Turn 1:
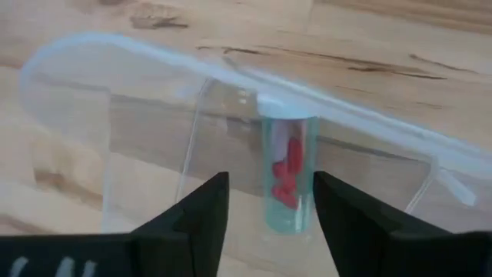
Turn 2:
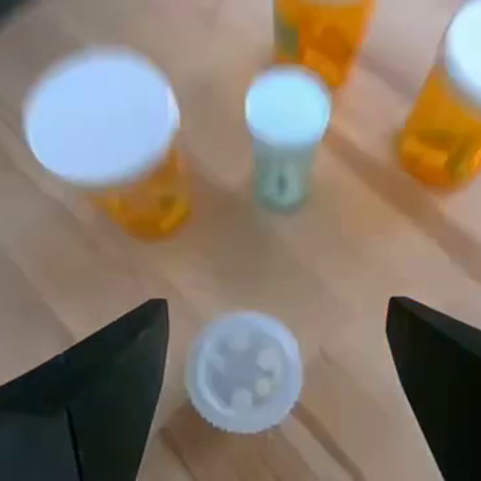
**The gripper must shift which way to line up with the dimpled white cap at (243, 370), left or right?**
left

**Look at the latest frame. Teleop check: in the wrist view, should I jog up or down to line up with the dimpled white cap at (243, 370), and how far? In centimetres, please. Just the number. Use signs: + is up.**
-1.2

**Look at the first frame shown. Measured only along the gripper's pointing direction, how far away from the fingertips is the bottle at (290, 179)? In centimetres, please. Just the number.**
1.3

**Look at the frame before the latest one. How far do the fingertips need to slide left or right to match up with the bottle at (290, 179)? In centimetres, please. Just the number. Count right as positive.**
+0.8

